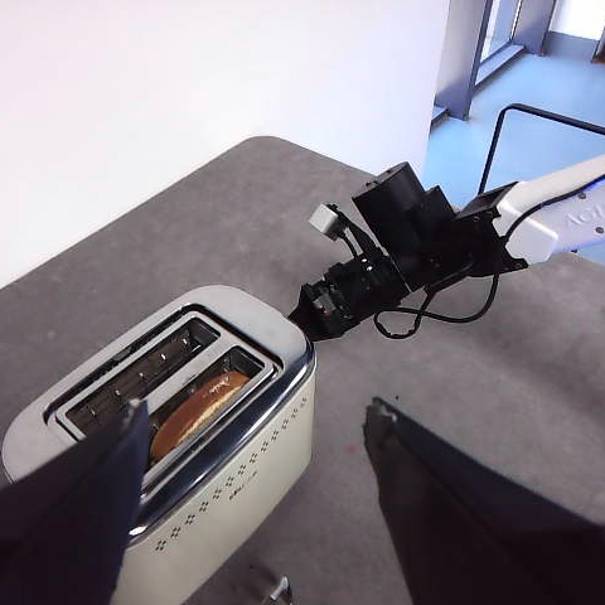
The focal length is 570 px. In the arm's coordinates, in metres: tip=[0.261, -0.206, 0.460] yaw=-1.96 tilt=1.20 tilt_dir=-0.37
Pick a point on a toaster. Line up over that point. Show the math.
Toaster: at (212, 490)
Spot straight below the gripper: below the image
Gap right in the image: about -0.054 m
Gap up in the image: about 0.152 m
Image right, in the arm's axes = (cos(yaw), sin(yaw)) = (cos(-1.96), sin(-1.96)) = (-0.379, -0.925)
Image up, in the arm's axes = (-sin(yaw), cos(yaw)) = (0.925, -0.379)
Move = gap right * image right + gap up * image up = -0.054 * (-0.379, -0.925) + 0.152 * (0.925, -0.379) = (0.161, -0.008) m
Target = tip + move = (0.261, -0.206) + (0.161, -0.008) = (0.422, -0.214) m
Length of the move = sqrt(0.161^2 + (-0.008)^2) = 0.161 m
Lined up before the move (within 0.02 m)? 0.161 >= 0.02, so no
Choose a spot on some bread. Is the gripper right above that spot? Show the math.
Bread: at (214, 393)
Spot straight below the gripper: below the image
Gap right in the image: about -0.053 m
Gap up in the image: about 0.221 m
Image right, in the arm's axes = (cos(yaw), sin(yaw)) = (cos(-1.96), sin(-1.96)) = (-0.379, -0.925)
Image up, in the arm's axes = (-sin(yaw), cos(yaw)) = (0.925, -0.379)
Move = gap right * image right + gap up * image up = -0.053 * (-0.379, -0.925) + 0.221 * (0.925, -0.379) = (0.225, -0.035) m
Target = tip + move = (0.261, -0.206) + (0.225, -0.035) = (0.486, -0.241) m
Length of the move = sqrt(0.225^2 + (-0.035)^2) = 0.228 m
Lined up (within 0.02 m)? 0.228 >= 0.02, so no
